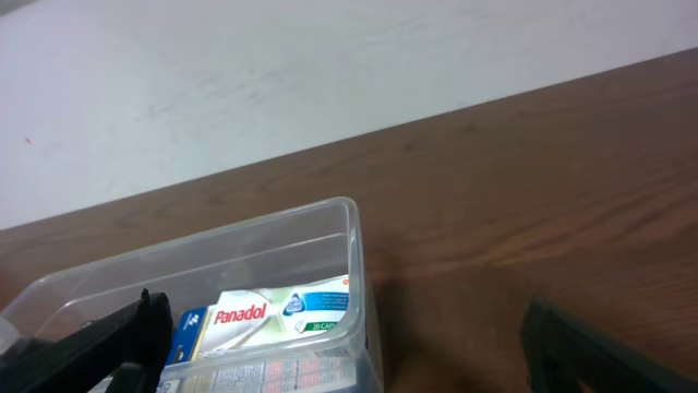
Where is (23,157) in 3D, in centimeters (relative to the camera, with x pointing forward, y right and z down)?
(70.9, -65.2, -7.5)

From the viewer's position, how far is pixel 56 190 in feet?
2.457

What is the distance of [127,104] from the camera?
0.621 m

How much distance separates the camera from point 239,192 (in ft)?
1.904

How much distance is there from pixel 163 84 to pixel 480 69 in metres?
0.519

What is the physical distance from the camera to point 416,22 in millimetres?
511

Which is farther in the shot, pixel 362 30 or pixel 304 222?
pixel 362 30

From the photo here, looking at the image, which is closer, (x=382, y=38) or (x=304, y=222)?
(x=304, y=222)

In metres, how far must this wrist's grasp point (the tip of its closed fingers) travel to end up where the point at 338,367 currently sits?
0.153

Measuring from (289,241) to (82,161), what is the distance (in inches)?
24.75

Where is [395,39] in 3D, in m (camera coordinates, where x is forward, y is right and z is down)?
(0.526, 0.074, -0.231)

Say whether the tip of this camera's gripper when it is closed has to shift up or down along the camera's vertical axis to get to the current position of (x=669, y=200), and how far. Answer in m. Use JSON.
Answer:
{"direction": "up", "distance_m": 0.030}

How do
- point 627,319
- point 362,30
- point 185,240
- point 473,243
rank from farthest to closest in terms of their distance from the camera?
point 362,30
point 473,243
point 185,240
point 627,319

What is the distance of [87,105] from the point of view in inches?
24.79

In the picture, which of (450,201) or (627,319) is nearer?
(627,319)

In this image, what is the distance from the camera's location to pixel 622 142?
0.387 metres

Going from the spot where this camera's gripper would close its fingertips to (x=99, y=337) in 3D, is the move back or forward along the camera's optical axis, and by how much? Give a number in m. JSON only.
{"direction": "back", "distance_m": 0.023}

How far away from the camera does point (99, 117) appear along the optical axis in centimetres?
64.2

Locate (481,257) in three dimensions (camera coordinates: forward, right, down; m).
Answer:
(0.316, 0.122, 0.055)

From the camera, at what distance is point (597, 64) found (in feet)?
1.726

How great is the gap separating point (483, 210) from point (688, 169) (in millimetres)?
184

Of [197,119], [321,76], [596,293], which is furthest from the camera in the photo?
[197,119]

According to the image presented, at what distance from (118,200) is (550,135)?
2.591ft

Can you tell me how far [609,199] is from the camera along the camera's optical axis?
1.068 feet

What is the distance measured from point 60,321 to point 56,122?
501 millimetres

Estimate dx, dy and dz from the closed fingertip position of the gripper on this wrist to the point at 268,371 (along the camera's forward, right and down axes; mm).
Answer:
(153, -54, 89)

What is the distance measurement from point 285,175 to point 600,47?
1.674ft
